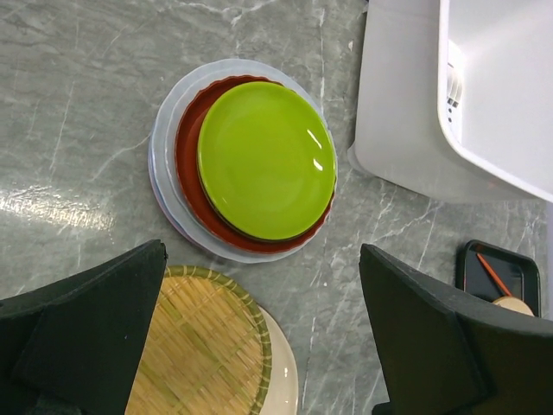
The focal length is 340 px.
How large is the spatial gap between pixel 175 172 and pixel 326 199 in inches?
6.02

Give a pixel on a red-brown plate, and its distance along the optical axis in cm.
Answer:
(186, 165), 28.9 cm

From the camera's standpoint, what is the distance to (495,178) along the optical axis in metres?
0.368

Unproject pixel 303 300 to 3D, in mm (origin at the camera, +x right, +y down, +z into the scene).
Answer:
(35, 111, 414)

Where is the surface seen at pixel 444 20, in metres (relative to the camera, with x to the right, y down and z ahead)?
(0.173, -0.193, 0.341)

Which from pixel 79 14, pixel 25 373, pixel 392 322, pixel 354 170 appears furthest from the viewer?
pixel 354 170

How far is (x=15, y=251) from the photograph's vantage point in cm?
28.3

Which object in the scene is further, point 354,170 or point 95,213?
point 354,170

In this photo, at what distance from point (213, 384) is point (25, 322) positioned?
0.280 meters

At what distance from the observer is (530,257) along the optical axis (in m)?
0.693

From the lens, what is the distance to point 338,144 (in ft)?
1.554

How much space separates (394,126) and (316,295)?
223 millimetres

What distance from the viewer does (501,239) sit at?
0.649 m

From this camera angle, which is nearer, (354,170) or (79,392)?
(79,392)

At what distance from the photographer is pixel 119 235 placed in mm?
324

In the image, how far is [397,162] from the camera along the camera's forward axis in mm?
411

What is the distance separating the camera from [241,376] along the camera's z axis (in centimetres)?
31.9

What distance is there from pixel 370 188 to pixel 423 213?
120 mm
